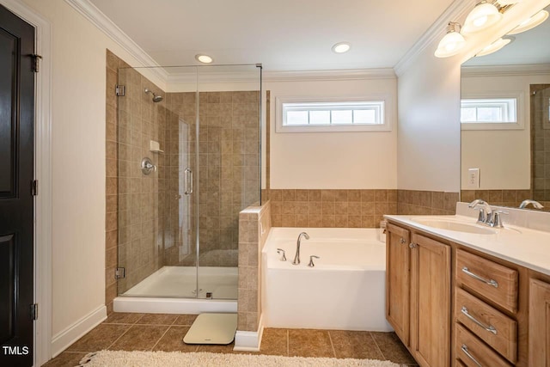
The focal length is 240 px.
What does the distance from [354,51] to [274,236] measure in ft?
6.78

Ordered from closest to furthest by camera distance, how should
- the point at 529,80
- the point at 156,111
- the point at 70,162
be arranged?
the point at 529,80 < the point at 70,162 < the point at 156,111

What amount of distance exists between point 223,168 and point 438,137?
2069mm

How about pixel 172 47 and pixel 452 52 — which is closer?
pixel 452 52

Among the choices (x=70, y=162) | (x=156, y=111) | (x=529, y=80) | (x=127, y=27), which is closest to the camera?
(x=529, y=80)

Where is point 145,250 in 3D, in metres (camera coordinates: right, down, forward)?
(-1.33, 0.69, 2.46)

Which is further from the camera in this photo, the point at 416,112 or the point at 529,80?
the point at 416,112

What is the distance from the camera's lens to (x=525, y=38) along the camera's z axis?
4.39ft

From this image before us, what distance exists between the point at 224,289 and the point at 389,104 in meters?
2.72

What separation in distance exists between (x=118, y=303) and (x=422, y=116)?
129 inches

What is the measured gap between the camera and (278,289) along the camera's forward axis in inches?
74.9

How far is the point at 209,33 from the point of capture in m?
2.12

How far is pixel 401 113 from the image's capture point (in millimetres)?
2670

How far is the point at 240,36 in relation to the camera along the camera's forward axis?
2.17 metres

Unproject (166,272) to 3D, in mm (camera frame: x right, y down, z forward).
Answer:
(-1168, 951, 2561)

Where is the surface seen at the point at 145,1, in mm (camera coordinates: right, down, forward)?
(-940, -1325, 1732)

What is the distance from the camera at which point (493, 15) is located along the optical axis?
1385 millimetres

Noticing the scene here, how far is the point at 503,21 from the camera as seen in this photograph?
57.2 inches

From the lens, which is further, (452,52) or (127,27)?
(127,27)

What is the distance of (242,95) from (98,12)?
135 cm

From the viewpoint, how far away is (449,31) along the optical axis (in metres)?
1.64

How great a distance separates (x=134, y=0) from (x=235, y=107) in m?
1.20

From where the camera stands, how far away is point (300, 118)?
2932 millimetres
